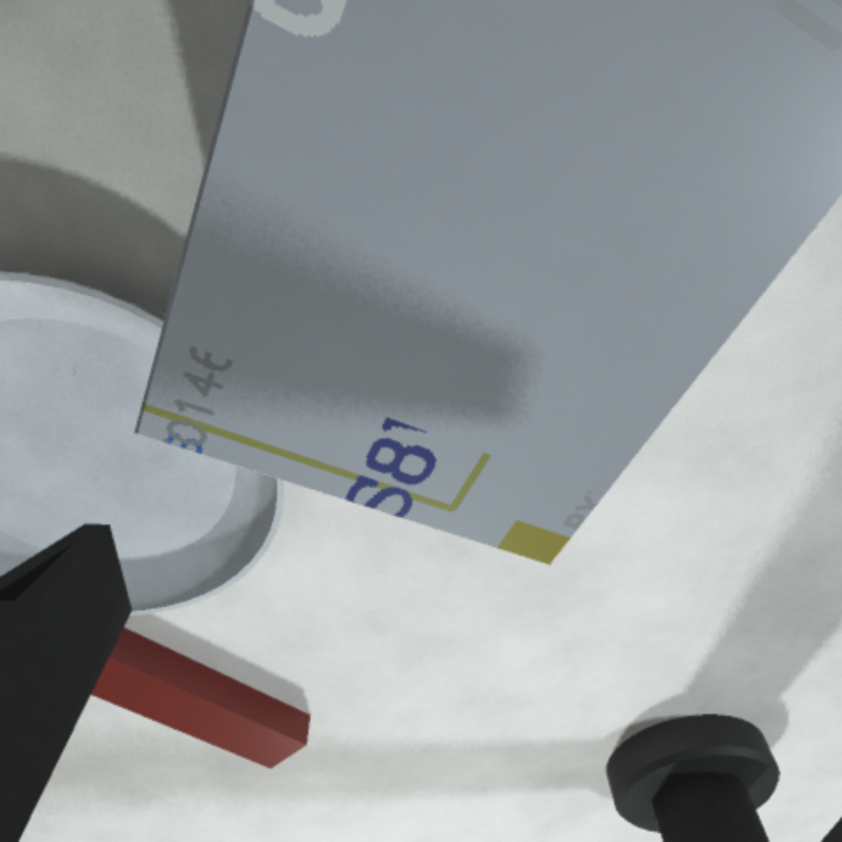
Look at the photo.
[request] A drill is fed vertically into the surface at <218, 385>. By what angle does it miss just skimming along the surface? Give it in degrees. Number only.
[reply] 90
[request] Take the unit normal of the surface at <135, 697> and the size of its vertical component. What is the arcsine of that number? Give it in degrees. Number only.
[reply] 90
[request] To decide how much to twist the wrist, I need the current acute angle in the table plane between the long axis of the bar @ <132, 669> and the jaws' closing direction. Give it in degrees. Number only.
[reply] 43
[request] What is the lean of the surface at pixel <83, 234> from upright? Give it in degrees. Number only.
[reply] 90
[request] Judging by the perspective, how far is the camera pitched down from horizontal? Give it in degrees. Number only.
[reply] 56
